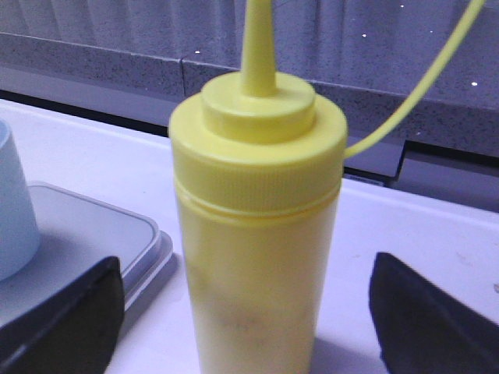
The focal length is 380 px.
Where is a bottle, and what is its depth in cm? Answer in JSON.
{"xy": [259, 142], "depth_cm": 11.6}
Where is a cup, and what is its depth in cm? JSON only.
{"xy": [19, 235], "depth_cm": 23.1}
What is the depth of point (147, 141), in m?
0.448
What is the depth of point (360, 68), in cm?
36.8
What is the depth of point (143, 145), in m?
0.440
